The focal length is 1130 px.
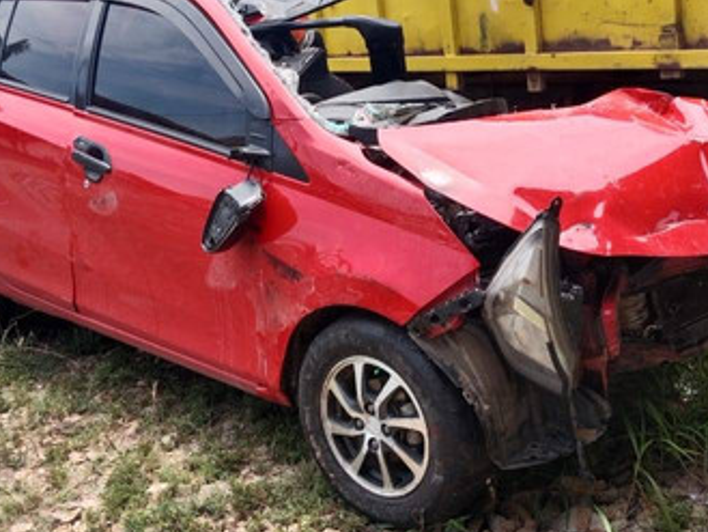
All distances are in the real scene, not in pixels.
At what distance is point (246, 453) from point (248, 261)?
77 centimetres

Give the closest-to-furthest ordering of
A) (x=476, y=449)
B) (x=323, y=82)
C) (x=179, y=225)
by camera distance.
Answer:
(x=476, y=449) → (x=179, y=225) → (x=323, y=82)

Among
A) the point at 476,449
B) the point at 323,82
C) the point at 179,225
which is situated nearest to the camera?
the point at 476,449

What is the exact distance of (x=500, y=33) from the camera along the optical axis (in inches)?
232

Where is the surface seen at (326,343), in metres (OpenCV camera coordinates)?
(-0.08, 0.23, 3.44)

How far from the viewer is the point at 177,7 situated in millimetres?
3939

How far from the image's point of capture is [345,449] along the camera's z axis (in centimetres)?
351

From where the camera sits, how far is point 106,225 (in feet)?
13.4

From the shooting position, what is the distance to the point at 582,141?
343cm

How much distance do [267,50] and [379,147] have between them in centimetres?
84

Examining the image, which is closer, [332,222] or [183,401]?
[332,222]

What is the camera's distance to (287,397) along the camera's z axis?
3.69 m

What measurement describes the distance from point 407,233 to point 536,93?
2.96 metres

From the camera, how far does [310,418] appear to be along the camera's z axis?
11.6 feet

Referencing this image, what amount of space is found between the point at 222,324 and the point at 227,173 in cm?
50

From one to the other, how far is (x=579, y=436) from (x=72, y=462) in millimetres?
1903

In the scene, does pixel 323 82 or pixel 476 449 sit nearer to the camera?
pixel 476 449

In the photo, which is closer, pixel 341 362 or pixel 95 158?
pixel 341 362

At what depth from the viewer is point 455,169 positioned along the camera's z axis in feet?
10.6

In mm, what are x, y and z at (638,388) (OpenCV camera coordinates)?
(958, 412, 3841)

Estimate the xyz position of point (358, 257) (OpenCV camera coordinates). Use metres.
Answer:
(0.01, -0.03, 3.33)

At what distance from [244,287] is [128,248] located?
0.59 meters

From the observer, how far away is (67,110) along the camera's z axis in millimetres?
4247
